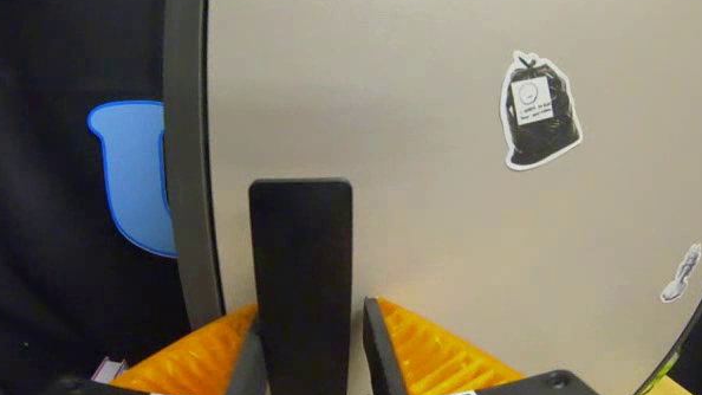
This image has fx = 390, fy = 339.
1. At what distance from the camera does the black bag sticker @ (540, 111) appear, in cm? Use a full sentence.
The range from the camera to the black bag sticker @ (540, 111) is 14.6 centimetres.
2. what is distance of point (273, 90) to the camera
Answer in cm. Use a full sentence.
Seen from the camera, point (273, 90) lies at a depth of 14.0 centimetres.
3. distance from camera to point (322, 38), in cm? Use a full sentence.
Point (322, 38) sits 13.2 centimetres from the camera.
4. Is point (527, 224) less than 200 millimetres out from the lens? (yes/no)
yes
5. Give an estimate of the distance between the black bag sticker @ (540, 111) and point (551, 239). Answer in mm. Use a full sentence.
The straight-line distance between the black bag sticker @ (540, 111) and point (551, 239) is 68 millimetres.
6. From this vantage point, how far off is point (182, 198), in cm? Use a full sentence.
Point (182, 198) has a depth from the camera of 15.2 centimetres.
